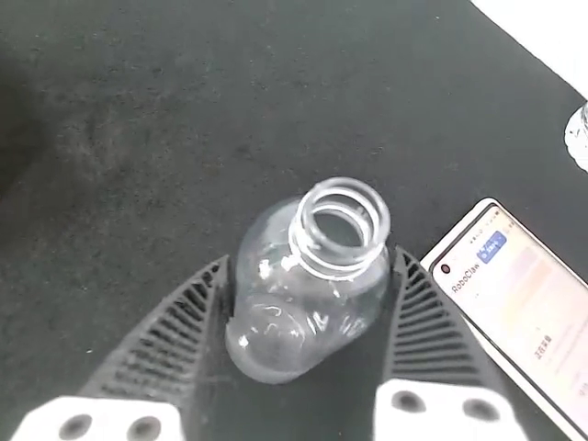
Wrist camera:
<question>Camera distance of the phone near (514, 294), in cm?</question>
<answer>22.1 centimetres</answer>
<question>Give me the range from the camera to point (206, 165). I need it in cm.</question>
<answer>21.7 centimetres</answer>
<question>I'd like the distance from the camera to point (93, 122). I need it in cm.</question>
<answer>21.6 centimetres</answer>
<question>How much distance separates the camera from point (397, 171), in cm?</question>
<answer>24.3 centimetres</answer>
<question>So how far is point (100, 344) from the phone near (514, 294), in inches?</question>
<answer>7.9 inches</answer>
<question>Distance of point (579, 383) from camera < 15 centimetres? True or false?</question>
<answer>false</answer>
